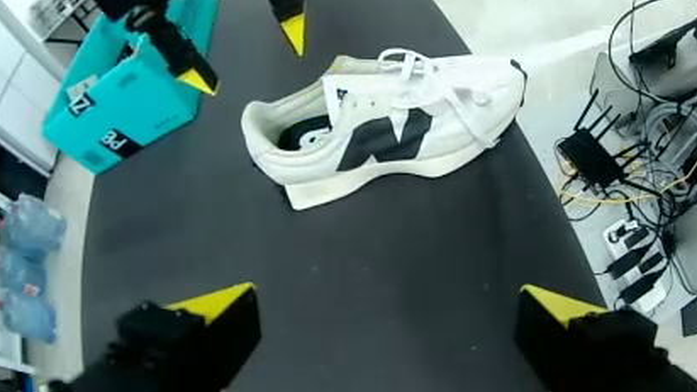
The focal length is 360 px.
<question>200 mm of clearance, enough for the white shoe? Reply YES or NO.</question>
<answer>YES</answer>
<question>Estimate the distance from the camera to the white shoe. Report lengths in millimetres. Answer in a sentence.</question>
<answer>The depth is 320 mm.</answer>
